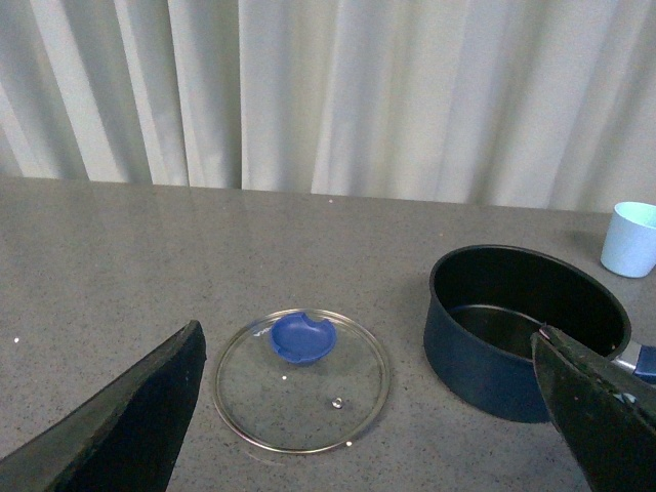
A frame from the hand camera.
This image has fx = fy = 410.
* **the pot at <522, 329> depth beyond the spot at <226, 446>:** 12.1 centimeters
* **farthest of the lid at <303, 377> and the spot at <406, 283>:** The spot at <406, 283>
* **depth to the spot at <524, 188>:** 70.4 centimeters
* **the spot at <31, 124> distance from lens:** 72.2 centimeters
